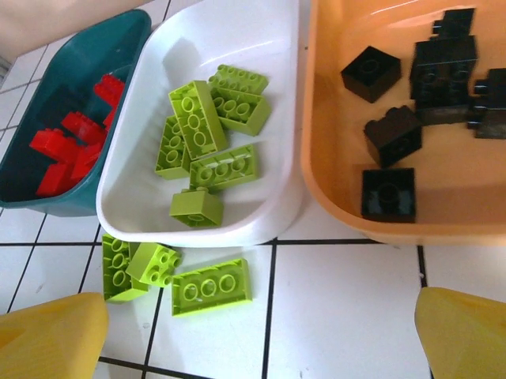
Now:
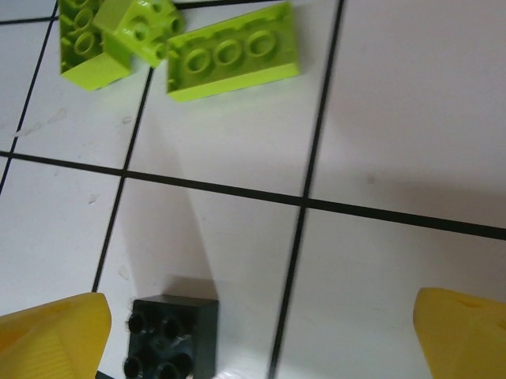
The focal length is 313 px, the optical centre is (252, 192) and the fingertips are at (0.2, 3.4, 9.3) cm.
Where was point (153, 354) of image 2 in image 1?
out of view
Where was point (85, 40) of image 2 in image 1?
[120, 276]
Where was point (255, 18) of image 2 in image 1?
[224, 264]
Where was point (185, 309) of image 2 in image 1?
out of view
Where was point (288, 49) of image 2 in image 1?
[243, 290]
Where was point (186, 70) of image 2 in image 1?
[184, 298]
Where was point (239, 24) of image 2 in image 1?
[214, 267]
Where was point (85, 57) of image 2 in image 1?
[120, 288]
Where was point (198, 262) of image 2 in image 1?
out of view
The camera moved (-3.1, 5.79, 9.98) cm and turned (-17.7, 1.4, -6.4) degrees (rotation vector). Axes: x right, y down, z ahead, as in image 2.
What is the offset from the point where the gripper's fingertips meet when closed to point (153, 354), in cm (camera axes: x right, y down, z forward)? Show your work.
In image 1: out of view, so can't triangulate
Depth by eye ≈ 12.0 cm
Right of the camera = (x - centre x) × depth / focal length = (153 - 252) × 12.0 / 313 = -3.8 cm
Down from the camera = (y - centre y) × depth / focal length = (354 - 192) × 12.0 / 313 = 6.2 cm
Offset = (right, down, depth) - fingertips = (-3.8, 6.2, 12.0) - (0.2, 3.4, 9.3) = (-4.0, 2.8, 2.7) cm
Is that point where the fingertips would close? no
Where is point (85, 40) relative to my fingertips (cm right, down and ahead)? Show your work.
In image 1: (120, 276)
Lens distortion: small
Without the rotation = (120, 276) rotated by (17.7, -1.4, 6.4) degrees = (111, 163)
Shift in y = 163 - 40 = 123 px
Pixels from centre = 163 - 192 = -29 px
Depth = (focal length × move down - pixels from centre × move ahead) / shift = (313 × 5.79 - (-29) × 9.98) / 123 = (1812.27 - (-289.42)) / 123 = 2101.69 / 123 = 17.1 cm
Right of the camera = (x - centre x) × depth / focal length = (85 - 252) × 17.1 / 313 = -9.1 cm
Down from the camera = (y - centre y) × depth / focal length = (40 - 192) × 17.1 / 313 = -8.3 cm
Offset = (right, down, depth) - fingertips = (-9.1, -8.3, 17.1) - (0.2, 3.4, 9.3) = (-9.3, -11.7, 7.8) cm
Is that point where the fingertips would close? no
